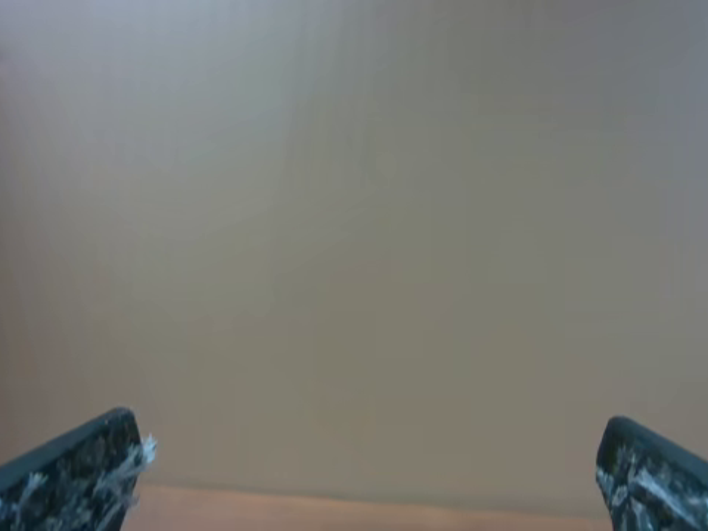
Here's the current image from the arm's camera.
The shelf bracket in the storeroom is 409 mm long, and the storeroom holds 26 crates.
Q: Could you estimate how far the spot at [161, 370] is from the camera? Answer in a sentence.
A: The spot at [161, 370] is at a depth of 64.5 centimeters.
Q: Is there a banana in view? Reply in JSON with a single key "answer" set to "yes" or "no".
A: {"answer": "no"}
Q: For this image, determine the depth of the plain beige wall at [376, 221]. Answer in a sentence.
A: From where the picture was taken, the plain beige wall at [376, 221] is about 61.8 centimeters away.
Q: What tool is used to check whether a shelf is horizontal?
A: A spirit level
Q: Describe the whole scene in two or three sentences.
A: A plain, blurry beige-grey surface fills most of the view, with a strip of orange-brown surface along the bottom. Two dark gripper fingers with worn, whitish patches reach in from the lower left and lower right corners.
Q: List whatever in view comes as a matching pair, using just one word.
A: Fingers
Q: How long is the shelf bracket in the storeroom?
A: 409 mm
